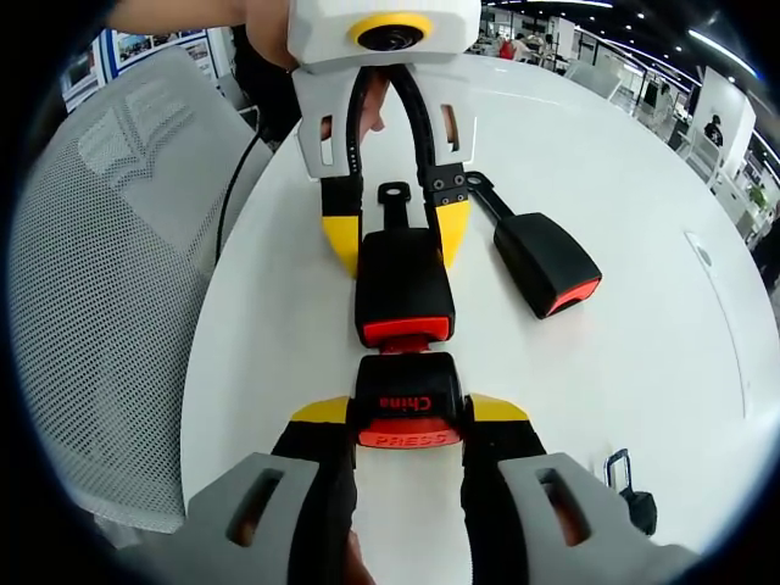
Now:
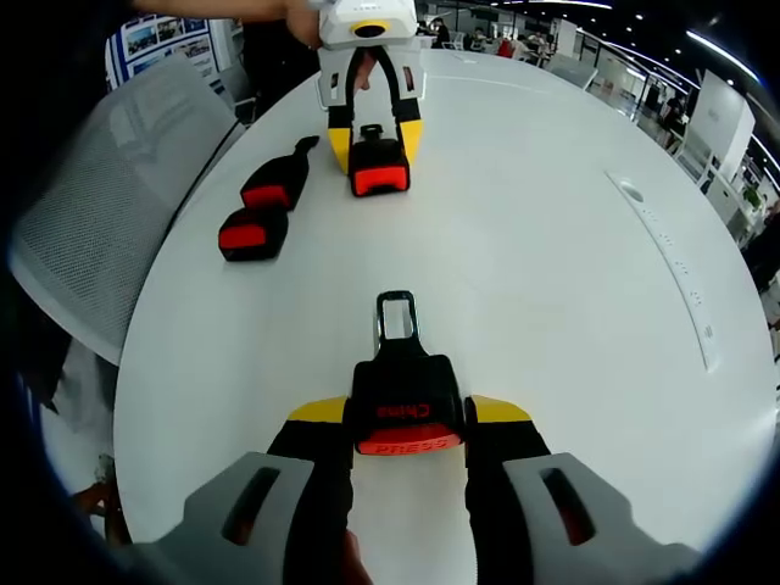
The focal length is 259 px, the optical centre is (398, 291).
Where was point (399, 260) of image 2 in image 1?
[592, 403]
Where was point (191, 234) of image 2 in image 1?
[243, 345]
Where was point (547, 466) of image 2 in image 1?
on the gripper
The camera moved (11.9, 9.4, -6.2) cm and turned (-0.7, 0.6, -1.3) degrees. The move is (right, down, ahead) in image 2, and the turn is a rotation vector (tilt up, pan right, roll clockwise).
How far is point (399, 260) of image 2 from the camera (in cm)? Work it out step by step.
Same point in image 1: (592, 403)
Lens distortion: too large to triangulate
Depth by eye ≈ 18.1 cm
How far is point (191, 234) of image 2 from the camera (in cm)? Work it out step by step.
Same point in image 1: (243, 345)
Lens distortion: too large to triangulate
Depth by eye ≈ 20.9 cm
